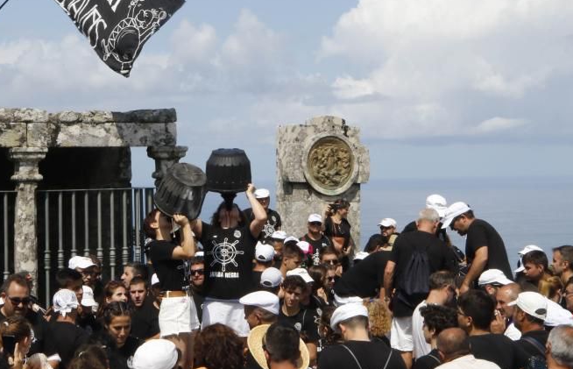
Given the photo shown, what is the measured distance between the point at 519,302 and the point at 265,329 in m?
1.71

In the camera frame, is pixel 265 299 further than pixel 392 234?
No

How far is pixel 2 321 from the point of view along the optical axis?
706 centimetres

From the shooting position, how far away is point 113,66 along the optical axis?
1252 cm

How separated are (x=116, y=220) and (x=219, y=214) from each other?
4.79 m

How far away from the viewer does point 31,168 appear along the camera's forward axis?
1241 cm

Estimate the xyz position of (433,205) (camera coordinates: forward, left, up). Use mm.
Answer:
(10371, -1350, -193)

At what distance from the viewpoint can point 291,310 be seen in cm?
852

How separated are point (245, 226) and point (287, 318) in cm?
87

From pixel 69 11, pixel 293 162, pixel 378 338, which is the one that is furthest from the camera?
pixel 293 162

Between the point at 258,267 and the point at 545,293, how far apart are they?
261cm

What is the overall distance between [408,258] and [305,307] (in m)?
1.13

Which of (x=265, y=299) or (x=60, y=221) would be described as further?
(x=60, y=221)

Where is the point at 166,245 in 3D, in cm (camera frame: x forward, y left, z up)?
(848, 91, -47)

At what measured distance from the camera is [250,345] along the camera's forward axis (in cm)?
717

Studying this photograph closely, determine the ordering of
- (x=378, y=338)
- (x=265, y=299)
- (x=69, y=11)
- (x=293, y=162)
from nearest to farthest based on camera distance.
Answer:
1. (x=265, y=299)
2. (x=378, y=338)
3. (x=69, y=11)
4. (x=293, y=162)

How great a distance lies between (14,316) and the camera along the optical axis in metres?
7.07

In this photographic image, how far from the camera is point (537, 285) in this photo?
10185 millimetres

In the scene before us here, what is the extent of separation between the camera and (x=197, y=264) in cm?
879

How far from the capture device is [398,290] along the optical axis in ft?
30.5

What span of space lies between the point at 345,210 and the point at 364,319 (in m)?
7.46

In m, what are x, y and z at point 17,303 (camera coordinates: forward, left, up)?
(7.88, 1.91, -0.85)

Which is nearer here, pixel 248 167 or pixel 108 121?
pixel 248 167
